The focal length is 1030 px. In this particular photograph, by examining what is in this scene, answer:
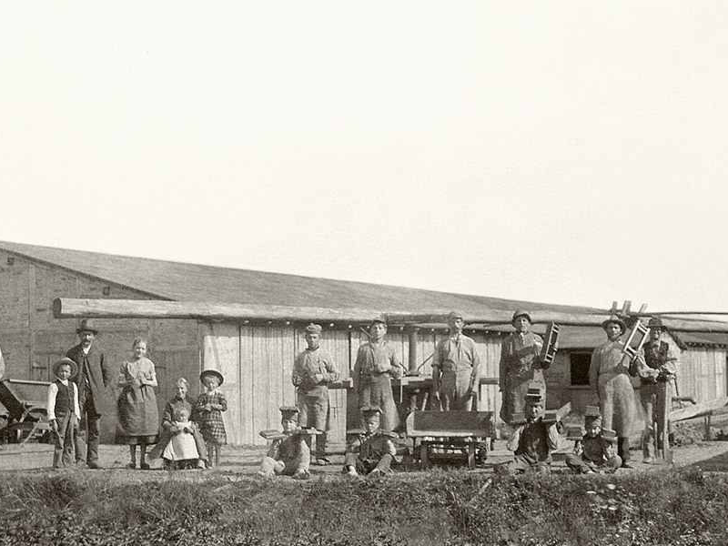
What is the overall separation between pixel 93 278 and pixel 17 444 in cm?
330

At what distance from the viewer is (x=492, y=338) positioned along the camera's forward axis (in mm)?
26118

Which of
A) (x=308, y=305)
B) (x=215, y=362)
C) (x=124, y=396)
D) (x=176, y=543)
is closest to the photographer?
(x=176, y=543)

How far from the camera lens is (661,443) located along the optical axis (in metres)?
15.0

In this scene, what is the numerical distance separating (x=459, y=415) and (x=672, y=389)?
6.49m

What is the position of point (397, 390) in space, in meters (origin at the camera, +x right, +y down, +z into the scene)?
(0.53, 1.88, 16.41)

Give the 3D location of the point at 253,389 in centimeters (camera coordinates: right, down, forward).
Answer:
(-203, 215, 1893)

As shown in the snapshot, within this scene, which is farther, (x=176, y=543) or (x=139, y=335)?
(x=139, y=335)

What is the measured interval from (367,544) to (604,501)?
2.63 meters

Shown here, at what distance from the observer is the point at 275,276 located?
27440 mm

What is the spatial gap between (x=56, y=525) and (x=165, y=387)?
769 centimetres

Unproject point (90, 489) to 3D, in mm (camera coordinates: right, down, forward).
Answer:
(-3007, 2379, 11405)

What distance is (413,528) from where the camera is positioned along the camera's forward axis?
10.7 m

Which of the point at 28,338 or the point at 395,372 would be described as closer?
the point at 395,372

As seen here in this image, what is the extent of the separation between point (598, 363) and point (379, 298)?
13451mm

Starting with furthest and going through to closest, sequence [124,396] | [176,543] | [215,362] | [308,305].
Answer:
1. [308,305]
2. [215,362]
3. [124,396]
4. [176,543]

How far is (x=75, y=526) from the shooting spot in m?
10.9

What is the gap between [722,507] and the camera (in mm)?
10900

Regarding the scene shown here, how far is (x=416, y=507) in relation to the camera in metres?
11.0

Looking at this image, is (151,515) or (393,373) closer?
(151,515)

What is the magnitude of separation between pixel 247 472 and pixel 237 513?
1829 mm

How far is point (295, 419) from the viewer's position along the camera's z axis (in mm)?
13148

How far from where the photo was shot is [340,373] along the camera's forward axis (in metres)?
20.5
